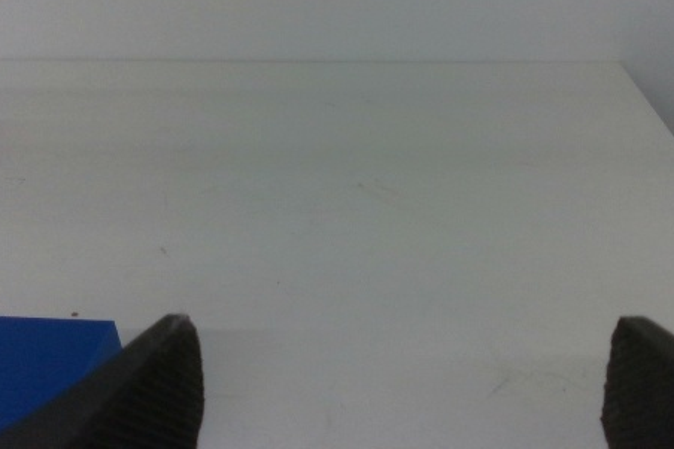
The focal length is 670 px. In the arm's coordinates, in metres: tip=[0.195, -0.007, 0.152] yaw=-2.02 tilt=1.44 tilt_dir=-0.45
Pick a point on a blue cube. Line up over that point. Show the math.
Blue cube: at (17, 382)
Going straight down, the gripper lands: below the image
Offset right in the image: about -0.132 m
Offset up in the image: about 0.087 m
Image right, in the arm's axes = (cos(yaw), sin(yaw)) = (cos(-2.02), sin(-2.02)) = (-0.434, -0.901)
Image up, in the arm's axes = (-sin(yaw), cos(yaw)) = (0.901, -0.434)
Move = offset right * image right + offset up * image up = -0.132 * (-0.434, -0.901) + 0.087 * (0.901, -0.434) = (0.136, 0.081) m
Goal = tip + move = (0.195, -0.007) + (0.136, 0.081) = (0.331, 0.074) m
Length of the move = sqrt(0.136^2 + 0.081^2) = 0.158 m
Already lined up (within 0.02 m)? 0.158 >= 0.02, so no
